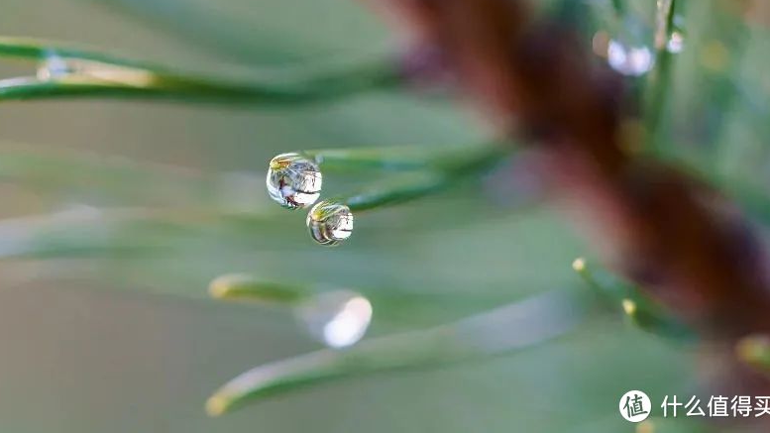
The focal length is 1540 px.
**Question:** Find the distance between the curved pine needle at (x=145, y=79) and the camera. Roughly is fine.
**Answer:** 3 inches

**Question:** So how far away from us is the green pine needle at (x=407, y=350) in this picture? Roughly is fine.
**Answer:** 4 inches

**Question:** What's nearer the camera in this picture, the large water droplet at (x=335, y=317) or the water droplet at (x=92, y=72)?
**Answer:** the water droplet

